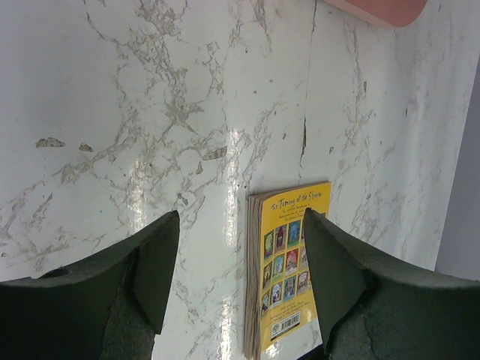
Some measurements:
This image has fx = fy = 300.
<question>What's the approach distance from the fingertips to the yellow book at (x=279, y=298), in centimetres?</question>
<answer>Roughly 3.6 centimetres.</answer>
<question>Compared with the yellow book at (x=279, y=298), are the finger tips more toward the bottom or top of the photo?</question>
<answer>The finger tips are nearer the top of the photo than the yellow book at (x=279, y=298).</answer>
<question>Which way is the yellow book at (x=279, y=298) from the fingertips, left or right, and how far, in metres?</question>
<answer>About 0.044 metres to the right.</answer>
